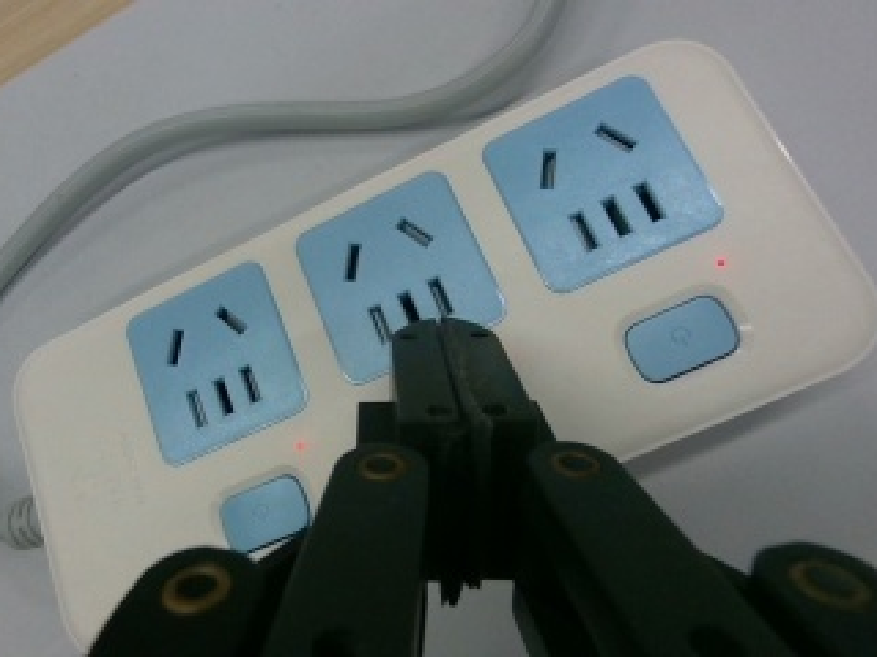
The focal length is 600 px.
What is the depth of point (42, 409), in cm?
13.1
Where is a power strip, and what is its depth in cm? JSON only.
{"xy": [607, 225], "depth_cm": 11.0}
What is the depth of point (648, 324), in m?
0.105
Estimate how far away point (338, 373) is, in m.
0.116
